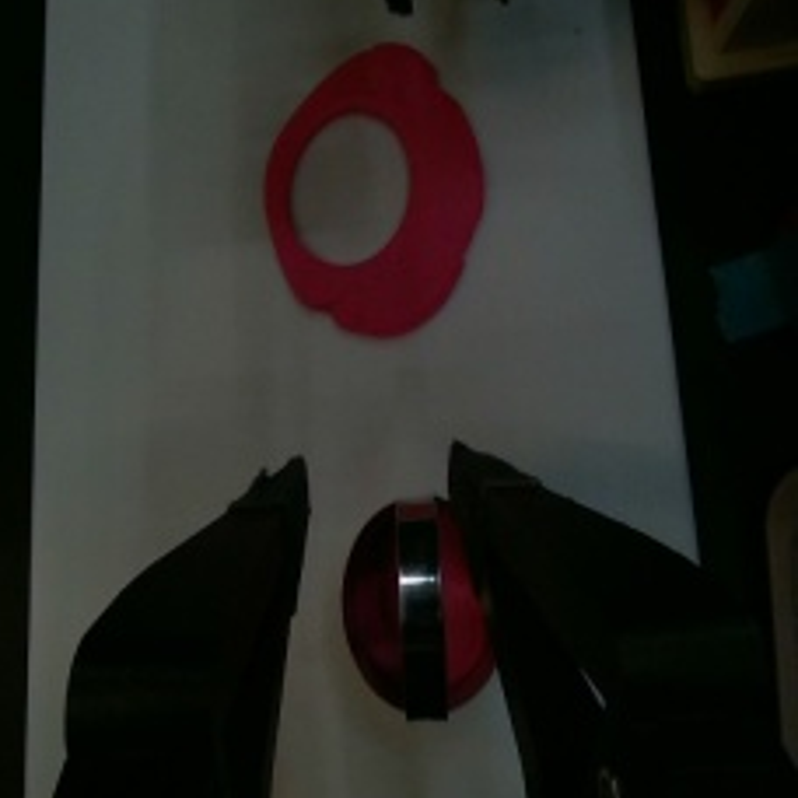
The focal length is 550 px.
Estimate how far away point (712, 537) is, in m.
0.208
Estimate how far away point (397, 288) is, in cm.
23.1
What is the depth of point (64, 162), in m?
0.261
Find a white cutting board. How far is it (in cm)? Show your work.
Position in the image: (176, 358)
Endpoints: (40, 398), (673, 398)
Apparent size = 673 - 40 = 633 px
Physical size ≈ 27.0 cm
Distance = focal length × physical size / apparent size = 550 × 27.0 / 633 = 23.5 cm
